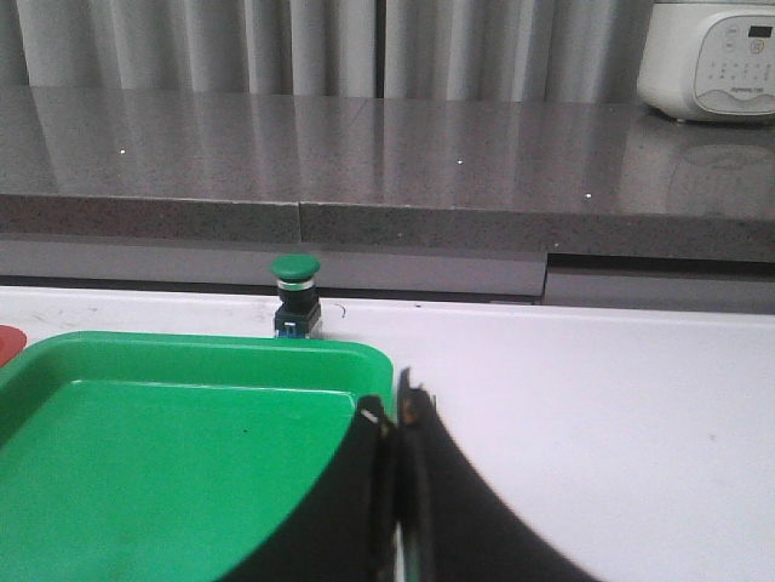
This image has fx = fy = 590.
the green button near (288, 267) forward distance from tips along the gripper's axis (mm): 321
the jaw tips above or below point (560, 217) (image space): below
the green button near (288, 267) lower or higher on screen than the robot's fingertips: higher
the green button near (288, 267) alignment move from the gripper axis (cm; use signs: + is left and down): [8, 8]
